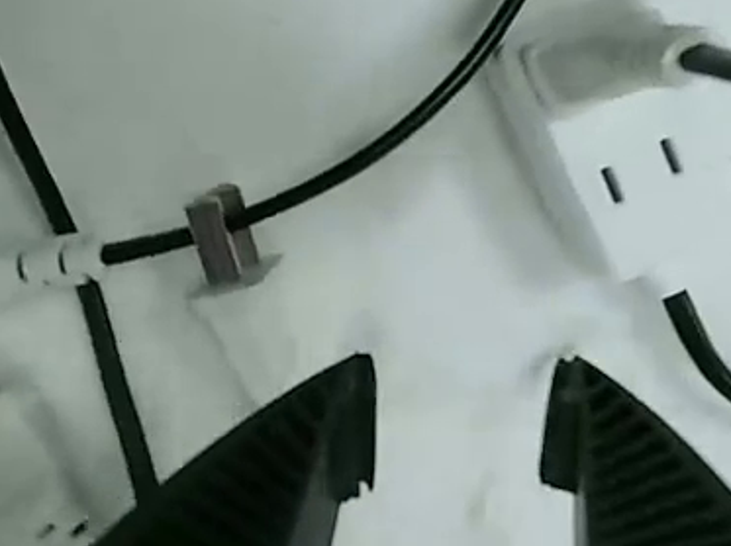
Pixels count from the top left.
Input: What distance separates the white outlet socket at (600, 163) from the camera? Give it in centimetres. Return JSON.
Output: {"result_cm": 16}
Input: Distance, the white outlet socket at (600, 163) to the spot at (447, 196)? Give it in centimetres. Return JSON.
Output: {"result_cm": 3}
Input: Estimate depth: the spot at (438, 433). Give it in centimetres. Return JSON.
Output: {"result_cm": 18}
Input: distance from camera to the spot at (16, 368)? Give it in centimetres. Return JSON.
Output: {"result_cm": 18}
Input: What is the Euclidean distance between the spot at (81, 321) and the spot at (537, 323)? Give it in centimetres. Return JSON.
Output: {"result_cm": 9}
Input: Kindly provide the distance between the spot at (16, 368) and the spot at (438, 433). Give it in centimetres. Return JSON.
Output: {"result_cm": 8}
